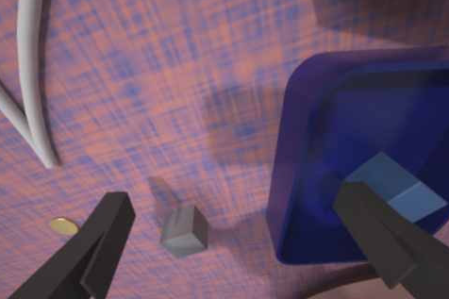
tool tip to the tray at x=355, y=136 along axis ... 25 millimetres
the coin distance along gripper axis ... 29 millimetres
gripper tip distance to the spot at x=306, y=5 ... 81 millimetres
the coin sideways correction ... Left 115 millimetres
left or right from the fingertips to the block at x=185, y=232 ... Left
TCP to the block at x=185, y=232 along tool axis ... 9 millimetres
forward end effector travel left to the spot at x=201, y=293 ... 32 millimetres
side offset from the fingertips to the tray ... Right 64 millimetres
